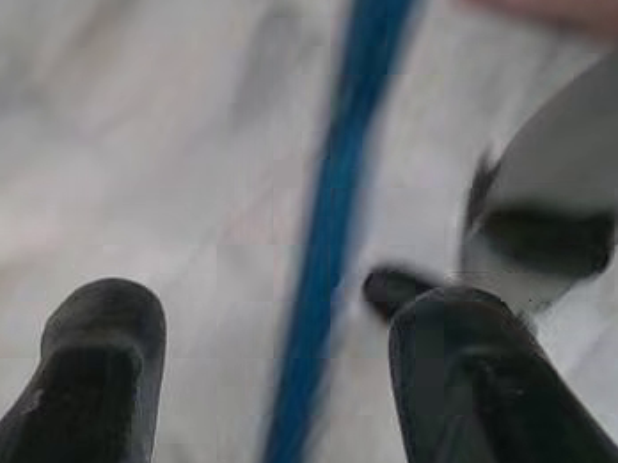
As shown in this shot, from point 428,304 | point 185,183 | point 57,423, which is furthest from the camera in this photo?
point 185,183

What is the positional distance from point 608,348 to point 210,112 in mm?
541

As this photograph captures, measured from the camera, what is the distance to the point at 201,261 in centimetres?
82.9

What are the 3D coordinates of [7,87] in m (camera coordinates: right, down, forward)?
(-0.384, -0.183, 0.883)

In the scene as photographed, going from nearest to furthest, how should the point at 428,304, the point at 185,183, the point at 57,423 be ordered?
1. the point at 57,423
2. the point at 428,304
3. the point at 185,183

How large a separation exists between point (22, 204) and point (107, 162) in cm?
11.6

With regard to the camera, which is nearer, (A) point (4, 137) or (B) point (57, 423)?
(B) point (57, 423)

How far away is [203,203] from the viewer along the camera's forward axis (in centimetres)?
85.4

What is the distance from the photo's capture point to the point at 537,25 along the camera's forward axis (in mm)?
988

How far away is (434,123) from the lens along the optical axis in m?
0.922

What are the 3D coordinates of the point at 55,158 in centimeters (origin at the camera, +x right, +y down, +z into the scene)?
(-31.3, -8.9, 85.8)

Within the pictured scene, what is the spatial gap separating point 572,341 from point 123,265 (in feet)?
1.708

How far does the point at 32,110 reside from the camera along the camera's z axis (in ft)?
2.874

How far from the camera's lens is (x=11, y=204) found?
2.737 feet

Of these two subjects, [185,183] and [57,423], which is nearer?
[57,423]

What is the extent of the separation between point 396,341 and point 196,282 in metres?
0.738

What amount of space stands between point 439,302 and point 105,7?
93.3cm

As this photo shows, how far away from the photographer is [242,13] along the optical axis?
94.8 centimetres

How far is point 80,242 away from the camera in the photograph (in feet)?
2.710

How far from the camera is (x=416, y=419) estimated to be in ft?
0.292

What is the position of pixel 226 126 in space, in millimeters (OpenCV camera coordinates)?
(-104, -128, 891)

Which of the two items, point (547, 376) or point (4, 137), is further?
point (4, 137)

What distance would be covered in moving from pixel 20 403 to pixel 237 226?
0.783m
